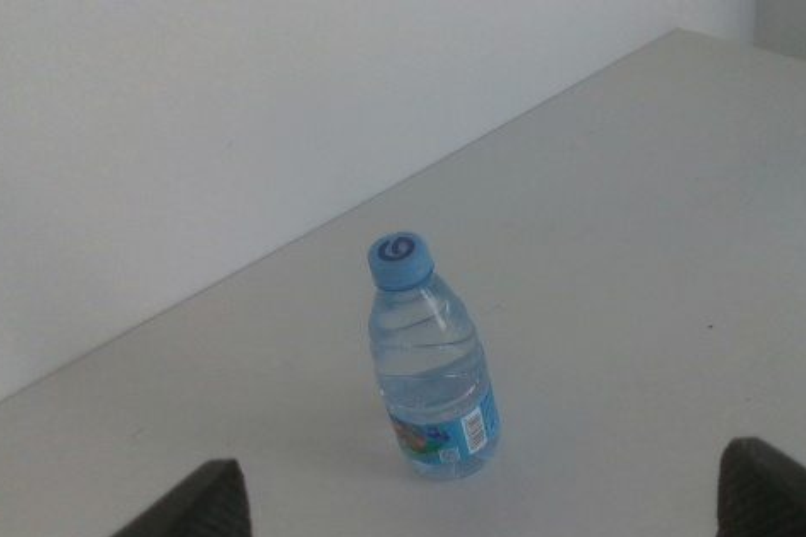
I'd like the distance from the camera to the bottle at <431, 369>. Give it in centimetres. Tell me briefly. Looking through the camera, the bottle at <431, 369> is about 41.3 centimetres away.
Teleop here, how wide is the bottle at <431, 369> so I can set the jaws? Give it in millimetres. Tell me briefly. Width-wise, the bottle at <431, 369> comes in at 61 millimetres.
